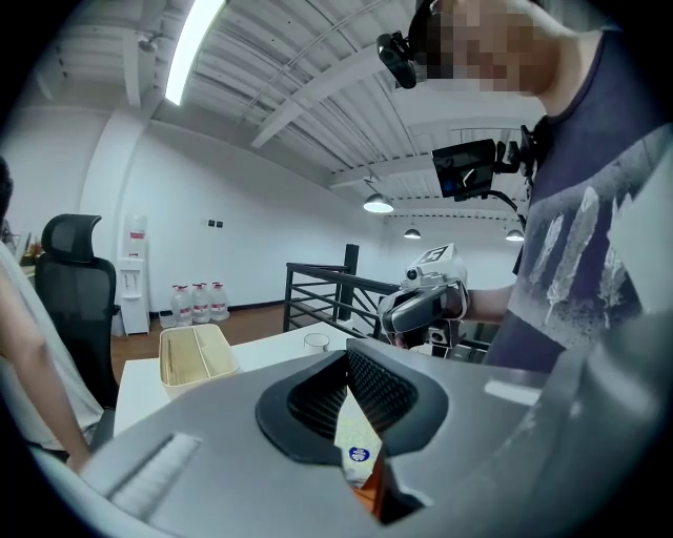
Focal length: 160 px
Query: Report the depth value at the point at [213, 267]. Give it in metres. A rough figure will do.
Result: around 2.01 metres
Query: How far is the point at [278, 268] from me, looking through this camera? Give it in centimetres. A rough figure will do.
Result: around 277 centimetres
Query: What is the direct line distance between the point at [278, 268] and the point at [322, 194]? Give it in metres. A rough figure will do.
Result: around 1.86 metres
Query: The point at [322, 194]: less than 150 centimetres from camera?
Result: no
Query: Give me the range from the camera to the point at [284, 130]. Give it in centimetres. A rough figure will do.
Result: around 210 centimetres
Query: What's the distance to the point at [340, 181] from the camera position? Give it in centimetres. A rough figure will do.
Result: around 322 centimetres
